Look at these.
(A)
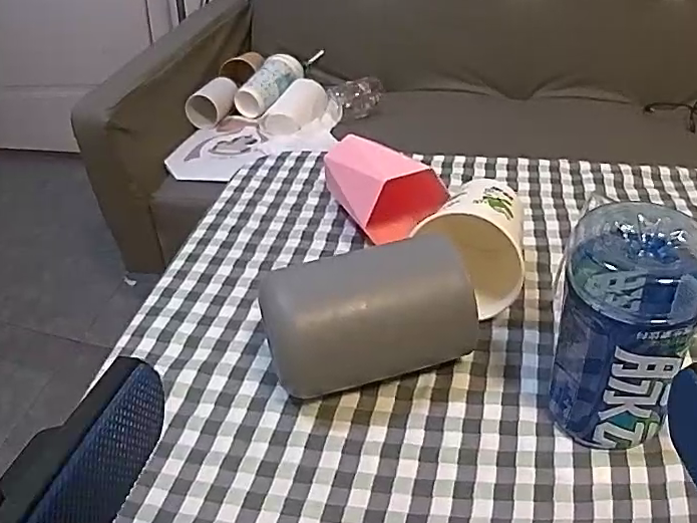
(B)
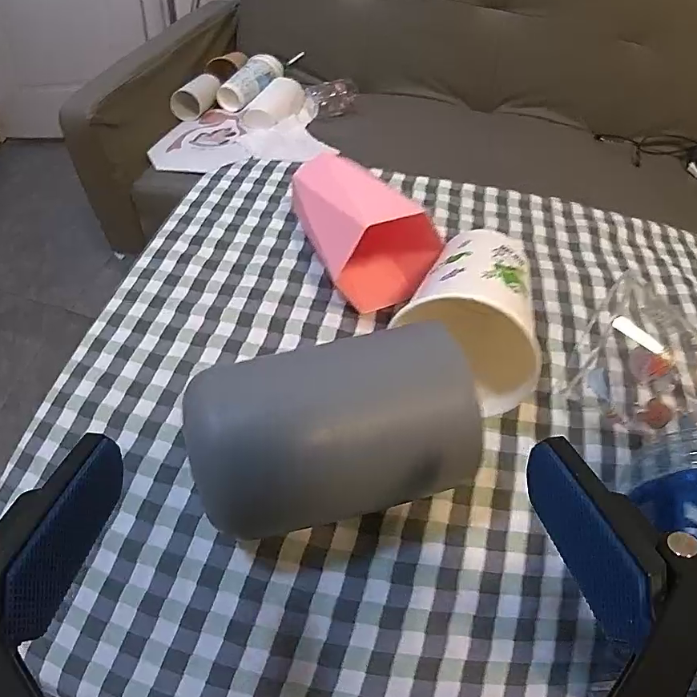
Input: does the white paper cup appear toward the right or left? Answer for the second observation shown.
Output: left
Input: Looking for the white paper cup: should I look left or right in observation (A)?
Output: right
